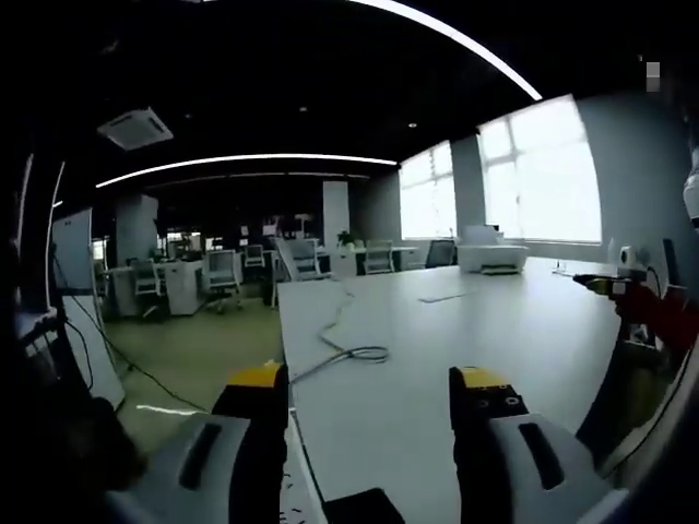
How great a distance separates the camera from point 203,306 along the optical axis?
3050 millimetres

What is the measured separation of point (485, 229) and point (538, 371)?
1.388 metres

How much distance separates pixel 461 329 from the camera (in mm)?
478

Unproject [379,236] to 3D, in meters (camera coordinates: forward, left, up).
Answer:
(5.761, -0.357, 0.652)

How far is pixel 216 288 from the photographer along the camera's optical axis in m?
2.899

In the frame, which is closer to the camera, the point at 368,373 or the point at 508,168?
the point at 368,373

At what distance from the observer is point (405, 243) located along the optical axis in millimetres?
4901

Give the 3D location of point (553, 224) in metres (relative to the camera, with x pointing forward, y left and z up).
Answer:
(2.010, -2.213, 0.447)

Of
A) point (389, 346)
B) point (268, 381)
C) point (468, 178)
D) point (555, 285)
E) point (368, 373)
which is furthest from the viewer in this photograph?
point (468, 178)

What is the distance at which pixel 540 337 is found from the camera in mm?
362

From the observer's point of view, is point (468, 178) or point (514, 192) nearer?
point (514, 192)

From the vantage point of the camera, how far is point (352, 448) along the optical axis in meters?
0.179

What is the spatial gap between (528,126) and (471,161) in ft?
3.743

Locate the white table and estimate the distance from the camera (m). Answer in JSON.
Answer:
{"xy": [492, 329], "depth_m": 0.453}

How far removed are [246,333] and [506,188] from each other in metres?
3.714

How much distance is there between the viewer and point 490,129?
2581 millimetres

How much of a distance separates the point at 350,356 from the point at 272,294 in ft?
11.512

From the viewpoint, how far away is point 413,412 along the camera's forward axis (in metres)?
0.234
